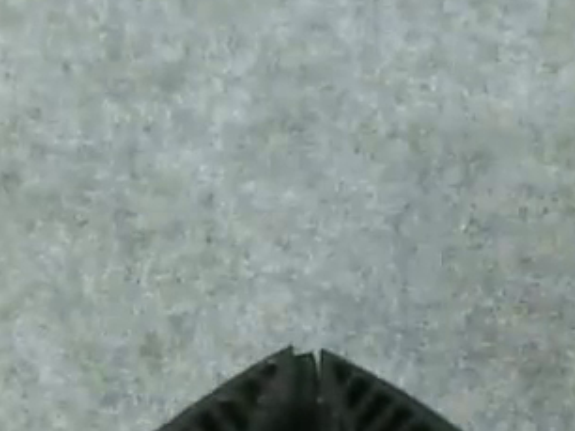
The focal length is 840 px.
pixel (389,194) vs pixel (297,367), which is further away pixel (389,194)
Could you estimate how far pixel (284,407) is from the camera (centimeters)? 12.0
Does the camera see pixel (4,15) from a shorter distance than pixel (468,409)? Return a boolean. false
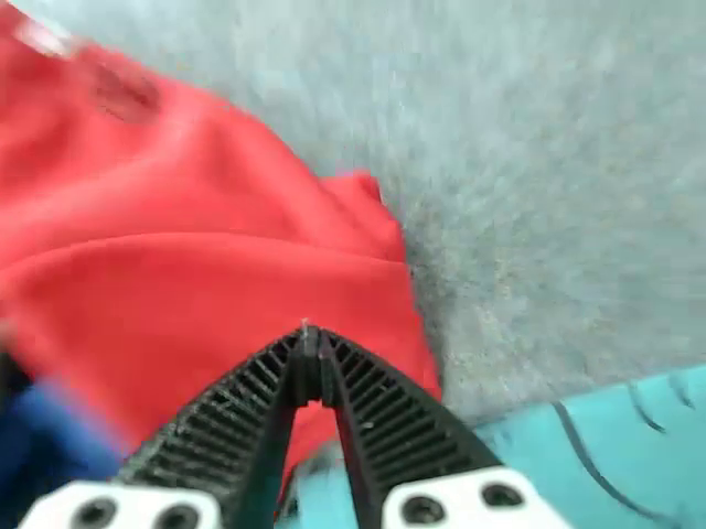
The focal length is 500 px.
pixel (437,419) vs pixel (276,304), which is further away pixel (276,304)
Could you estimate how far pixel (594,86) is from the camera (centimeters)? 21.2
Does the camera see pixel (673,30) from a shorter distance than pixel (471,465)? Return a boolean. false
